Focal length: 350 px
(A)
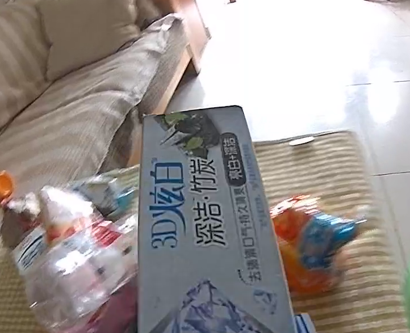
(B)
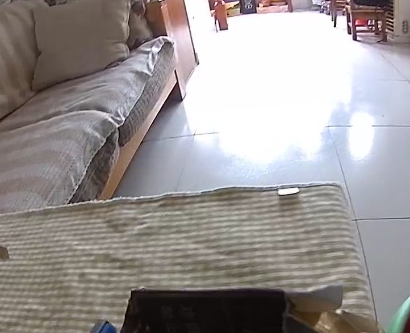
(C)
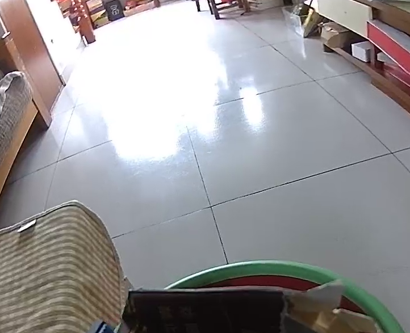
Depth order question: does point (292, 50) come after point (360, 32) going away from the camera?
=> Yes
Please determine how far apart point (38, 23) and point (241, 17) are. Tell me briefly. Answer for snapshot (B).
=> Point (241, 17) lies at a distance from point (38, 23) of about 308.4 cm.
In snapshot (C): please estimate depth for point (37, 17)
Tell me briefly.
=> Relative to the camera, point (37, 17) sits at a depth of 216.3 cm.
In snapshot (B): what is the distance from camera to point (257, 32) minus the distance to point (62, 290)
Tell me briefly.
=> The depth gap between point (62, 290) and the farther point (257, 32) is 281.0 cm.
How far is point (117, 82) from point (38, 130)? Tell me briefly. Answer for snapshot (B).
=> The segment joining point (117, 82) and point (38, 130) has a length of 36.2 cm.
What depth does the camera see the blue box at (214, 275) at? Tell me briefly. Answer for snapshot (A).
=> In camera coordinates, the blue box at (214, 275) has a depth of 10.6 cm.
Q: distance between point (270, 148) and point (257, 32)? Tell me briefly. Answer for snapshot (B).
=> The distance of point (270, 148) from point (257, 32) is about 217.7 cm.
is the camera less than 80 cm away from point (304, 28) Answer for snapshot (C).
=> No
